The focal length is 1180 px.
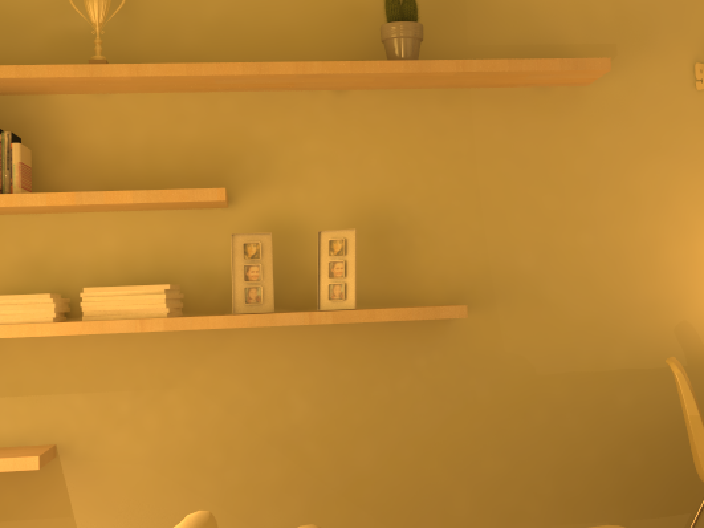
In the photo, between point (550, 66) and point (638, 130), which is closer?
point (550, 66)

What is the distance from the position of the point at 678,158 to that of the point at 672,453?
1045 mm

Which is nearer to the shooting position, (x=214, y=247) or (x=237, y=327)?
(x=237, y=327)

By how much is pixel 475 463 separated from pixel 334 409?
0.52 m

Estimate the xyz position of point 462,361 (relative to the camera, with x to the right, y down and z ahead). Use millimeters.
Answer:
(382, 336, 4070)

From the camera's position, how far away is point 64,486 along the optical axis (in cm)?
396

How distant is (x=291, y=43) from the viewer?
4064 mm

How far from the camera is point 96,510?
3967 millimetres

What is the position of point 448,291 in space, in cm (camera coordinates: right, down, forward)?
(34, 9, 408)

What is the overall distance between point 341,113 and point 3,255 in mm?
1220

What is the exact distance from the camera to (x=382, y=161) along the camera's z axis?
4.07 meters

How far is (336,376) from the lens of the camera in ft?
13.2

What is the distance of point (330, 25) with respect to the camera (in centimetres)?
408

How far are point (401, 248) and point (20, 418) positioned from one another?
1373 millimetres

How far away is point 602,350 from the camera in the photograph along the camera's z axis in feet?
13.5

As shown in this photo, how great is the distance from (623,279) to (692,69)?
2.64 feet

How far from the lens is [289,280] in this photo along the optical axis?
4.04 metres

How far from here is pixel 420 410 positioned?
13.3ft

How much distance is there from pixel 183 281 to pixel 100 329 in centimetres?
41

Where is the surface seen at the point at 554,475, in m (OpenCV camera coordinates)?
(0.70, 0.73, 4.08)

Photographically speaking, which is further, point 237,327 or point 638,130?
point 638,130
